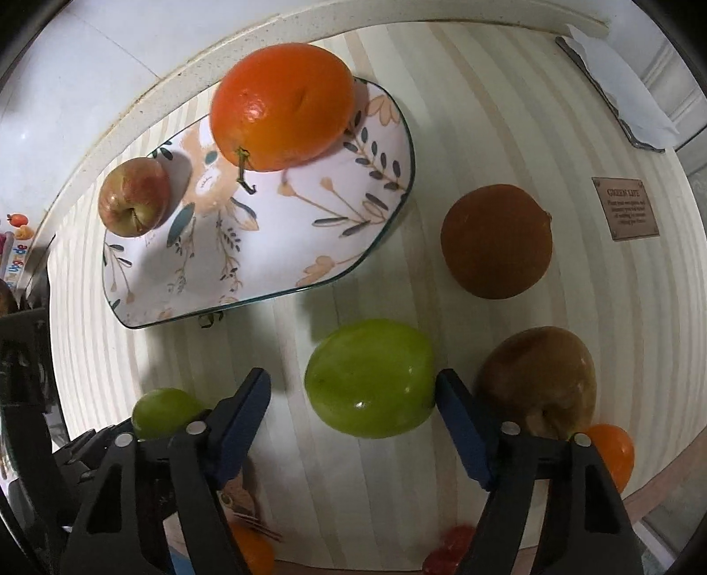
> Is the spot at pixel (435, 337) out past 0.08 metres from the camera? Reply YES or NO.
YES
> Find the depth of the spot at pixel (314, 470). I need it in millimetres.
143
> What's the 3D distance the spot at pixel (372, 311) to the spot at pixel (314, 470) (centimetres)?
10.6
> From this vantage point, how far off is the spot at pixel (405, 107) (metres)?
0.156
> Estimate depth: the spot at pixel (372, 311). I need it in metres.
0.146
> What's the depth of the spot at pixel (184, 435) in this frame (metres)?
0.065
